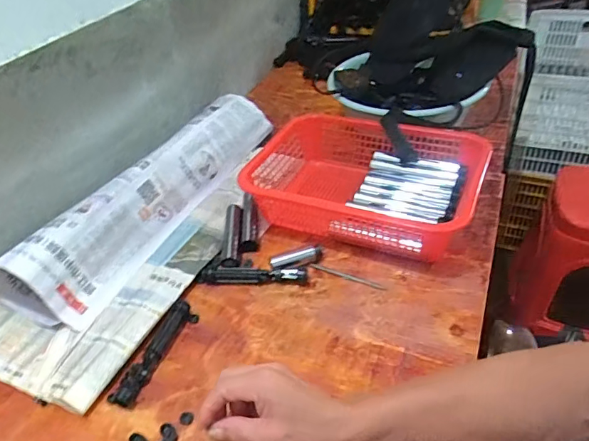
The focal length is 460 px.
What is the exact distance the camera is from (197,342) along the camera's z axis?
1.871 ft

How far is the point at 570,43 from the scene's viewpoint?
1.45 m

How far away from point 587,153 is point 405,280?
2.928 ft

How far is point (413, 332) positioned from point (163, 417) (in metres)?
0.30

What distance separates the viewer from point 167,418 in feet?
1.63

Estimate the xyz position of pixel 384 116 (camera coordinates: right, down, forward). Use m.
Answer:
(0.153, -0.178, 0.784)

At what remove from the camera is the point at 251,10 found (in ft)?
3.58

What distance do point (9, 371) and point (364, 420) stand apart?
0.43m

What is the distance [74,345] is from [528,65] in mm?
1065

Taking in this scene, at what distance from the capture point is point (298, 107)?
102.3 cm

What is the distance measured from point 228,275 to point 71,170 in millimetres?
302

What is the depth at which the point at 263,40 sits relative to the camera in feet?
3.87

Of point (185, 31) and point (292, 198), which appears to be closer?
point (292, 198)

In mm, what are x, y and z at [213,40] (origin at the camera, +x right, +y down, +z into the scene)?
(-171, -378, 961)

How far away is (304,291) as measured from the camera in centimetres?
61.4

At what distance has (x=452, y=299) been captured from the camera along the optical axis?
0.58 meters

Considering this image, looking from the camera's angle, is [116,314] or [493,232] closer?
[116,314]

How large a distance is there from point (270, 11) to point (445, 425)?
41.35 inches

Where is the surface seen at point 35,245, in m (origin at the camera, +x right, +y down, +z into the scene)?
(-0.330, 0.031, 0.581)

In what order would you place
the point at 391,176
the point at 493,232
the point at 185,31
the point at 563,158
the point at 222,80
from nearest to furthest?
the point at 493,232 < the point at 391,176 < the point at 185,31 < the point at 222,80 < the point at 563,158

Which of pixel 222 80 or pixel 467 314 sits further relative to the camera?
pixel 222 80

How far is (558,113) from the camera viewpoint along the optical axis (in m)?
1.19

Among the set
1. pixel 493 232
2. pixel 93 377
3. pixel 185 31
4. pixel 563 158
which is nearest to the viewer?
pixel 93 377
